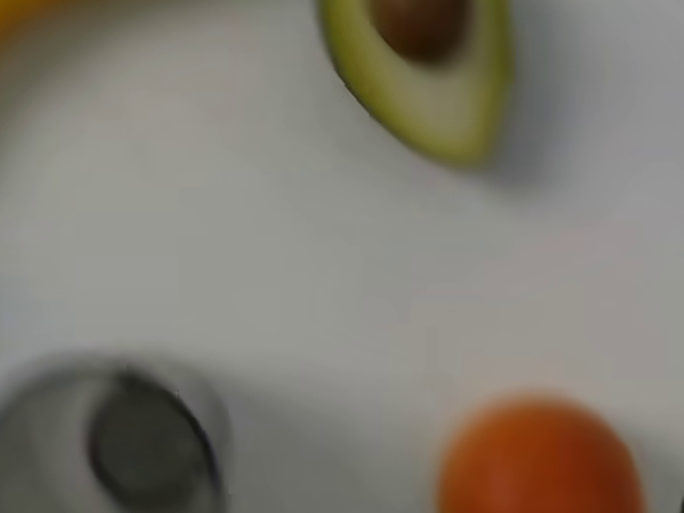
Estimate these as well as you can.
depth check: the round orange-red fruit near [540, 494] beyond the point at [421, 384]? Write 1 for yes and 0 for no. 0
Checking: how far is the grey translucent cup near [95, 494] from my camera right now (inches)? 11.6 in
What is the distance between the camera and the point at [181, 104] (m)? 0.370 m
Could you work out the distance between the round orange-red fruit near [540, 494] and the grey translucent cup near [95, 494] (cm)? 14.1 cm
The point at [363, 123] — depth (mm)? 375 mm
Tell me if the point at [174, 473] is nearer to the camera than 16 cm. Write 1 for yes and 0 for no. 0
